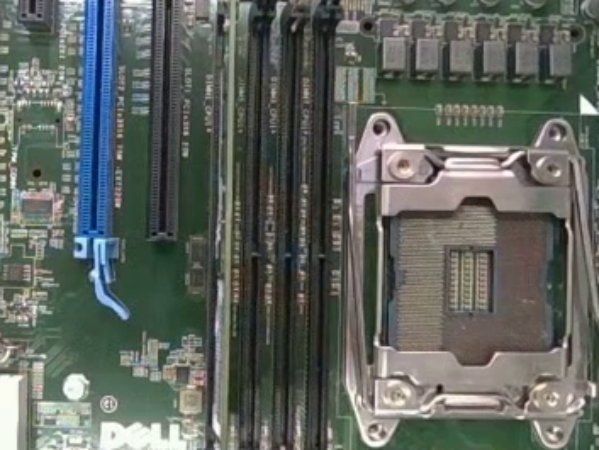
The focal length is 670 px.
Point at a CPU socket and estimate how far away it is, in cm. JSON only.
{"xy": [470, 269], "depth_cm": 20.6}
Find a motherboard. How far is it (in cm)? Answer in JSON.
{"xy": [313, 140], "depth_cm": 20.8}
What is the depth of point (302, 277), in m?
0.207
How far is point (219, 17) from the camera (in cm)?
20.2
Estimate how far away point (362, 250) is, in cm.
20.6
